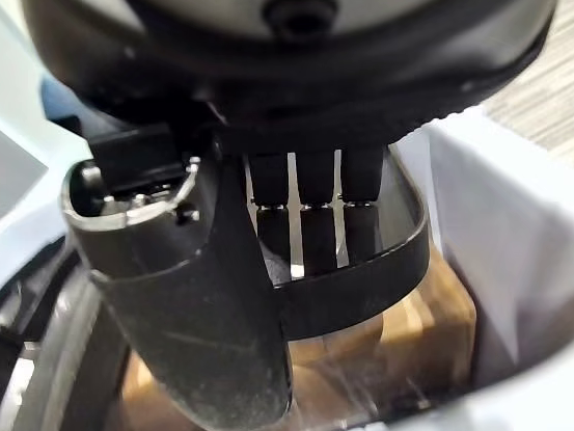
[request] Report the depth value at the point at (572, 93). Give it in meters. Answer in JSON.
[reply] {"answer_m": 0.74}
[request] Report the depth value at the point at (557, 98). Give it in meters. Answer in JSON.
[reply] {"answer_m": 0.75}
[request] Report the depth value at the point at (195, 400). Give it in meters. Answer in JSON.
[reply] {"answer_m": 0.08}
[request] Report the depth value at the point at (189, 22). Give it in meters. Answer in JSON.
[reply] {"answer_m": 0.05}
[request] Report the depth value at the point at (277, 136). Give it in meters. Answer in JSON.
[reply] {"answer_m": 0.07}
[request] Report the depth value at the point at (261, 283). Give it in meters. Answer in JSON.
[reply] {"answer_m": 0.08}
